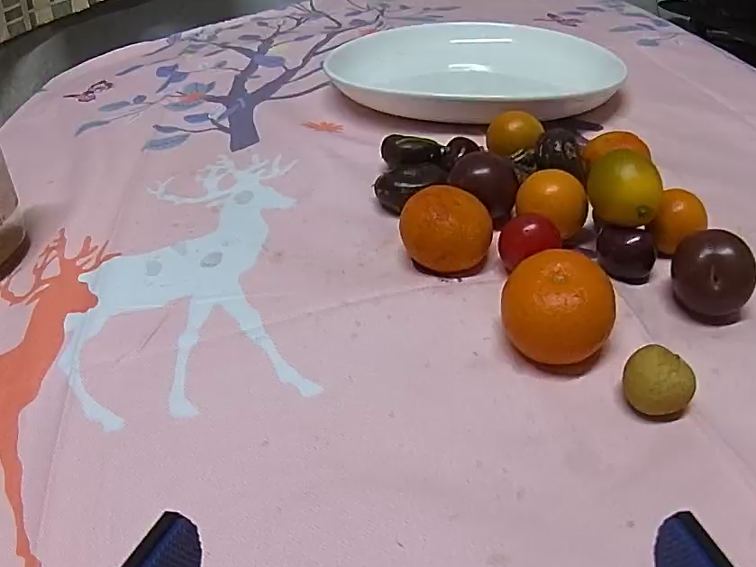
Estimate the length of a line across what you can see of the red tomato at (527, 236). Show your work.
True size ≈ 2.8 cm
Edge pixels: (498, 250), (553, 224)
Apparent size = sqrt((553 - 498)^2 + (250 - 224)^2) = 61 px
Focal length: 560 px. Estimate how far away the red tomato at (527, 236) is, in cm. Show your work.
Distance from the camera = focal length * true size / apparent size = 560 * 2.8 / 61 = 25.7 cm
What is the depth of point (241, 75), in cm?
49.3
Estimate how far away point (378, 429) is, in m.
0.20
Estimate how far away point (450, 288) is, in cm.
25.0
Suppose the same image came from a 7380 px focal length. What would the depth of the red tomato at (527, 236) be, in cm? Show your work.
Distance from the camera = focal length * true size / apparent size = 7380 * 2.8 / 61 = 338.8 cm
